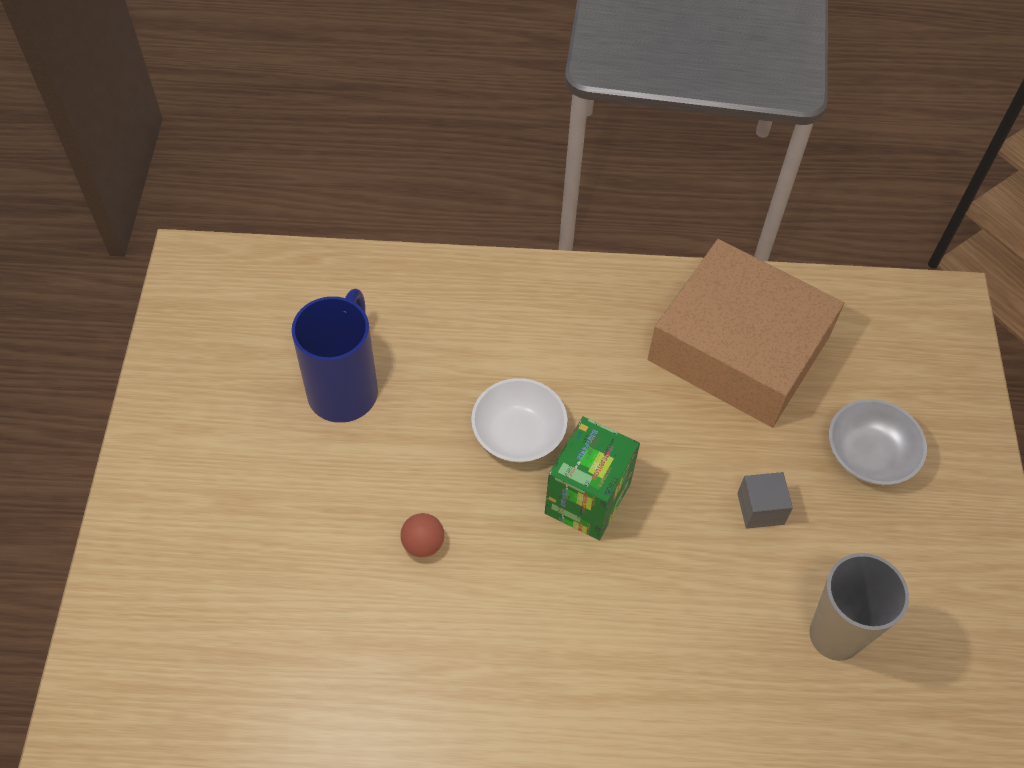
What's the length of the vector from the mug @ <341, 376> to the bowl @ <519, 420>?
18.3 centimeters
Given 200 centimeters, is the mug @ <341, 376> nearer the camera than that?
yes
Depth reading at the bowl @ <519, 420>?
117.3 centimeters
